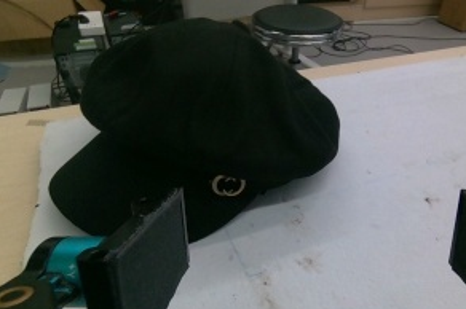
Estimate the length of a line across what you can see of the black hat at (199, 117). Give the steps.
Actual size ~ 20.6 cm
Opposite edges: (55, 201), (287, 67)
Size in the image = sqrt((287 - 55)**2 + (201 - 67)**2) = 268 px
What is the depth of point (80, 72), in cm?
124.2
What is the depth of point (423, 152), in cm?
35.5
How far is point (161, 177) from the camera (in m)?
0.254
